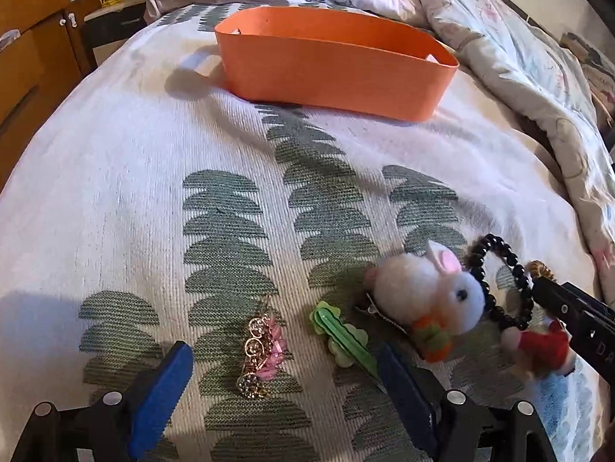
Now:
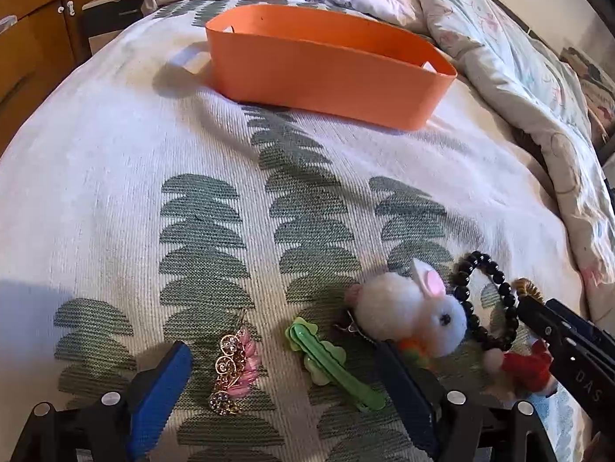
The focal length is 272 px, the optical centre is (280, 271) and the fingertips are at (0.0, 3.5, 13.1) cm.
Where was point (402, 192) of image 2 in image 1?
[414, 179]
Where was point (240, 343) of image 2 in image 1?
[267, 326]
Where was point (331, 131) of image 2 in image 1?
[342, 125]
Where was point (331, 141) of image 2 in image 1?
[343, 134]
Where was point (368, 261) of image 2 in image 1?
[385, 246]
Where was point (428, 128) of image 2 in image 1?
[435, 119]
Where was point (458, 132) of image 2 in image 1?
[464, 121]
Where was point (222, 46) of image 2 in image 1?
[231, 48]
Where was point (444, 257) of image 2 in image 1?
[458, 240]
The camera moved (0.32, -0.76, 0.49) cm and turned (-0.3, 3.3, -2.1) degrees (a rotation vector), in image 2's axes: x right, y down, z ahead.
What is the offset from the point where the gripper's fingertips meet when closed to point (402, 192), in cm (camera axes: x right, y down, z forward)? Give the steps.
In image 1: (414, 179)
Lens distortion: too large to triangulate
Estimated depth ≈ 14.5 cm
Right of the camera ≈ 7.2 cm
Down from the camera ≈ -4.6 cm
Offset = (right, down, depth) − fingertips = (7.2, -4.6, 14.5) − (0.0, 3.5, 13.1) = (7.2, -8.1, 1.4) cm
Between the fingers? no
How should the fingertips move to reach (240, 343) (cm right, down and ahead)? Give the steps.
In image 1: (267, 326)
Lens distortion: small
Corrected for the turn = (267, 326) rotated by (0.3, -3.3, 2.1) degrees = (249, 324)
Disparity in y = 324 − 343 = -19 px
Pixels from centre = 324 − 271 = 53 px
Depth = (focal length × move down − pixels from centre × move ahead) ÷ disparity = (272 × (-0.76) − 53 × 0.49) ÷ (-19) = (-206.72 − 25.97) ÷ (-19) = -232.69 ÷ (-19) = 12.2 cm
Right of the camera ≈ -1.9 cm
Down from the camera ≈ 3.4 cm
Offset = (right, down, depth) − fingertips = (-1.9, 3.4, 12.2) − (0.0, 3.5, 13.1) = (-1.9, -0.1, -0.9) cm
Between the fingers? yes
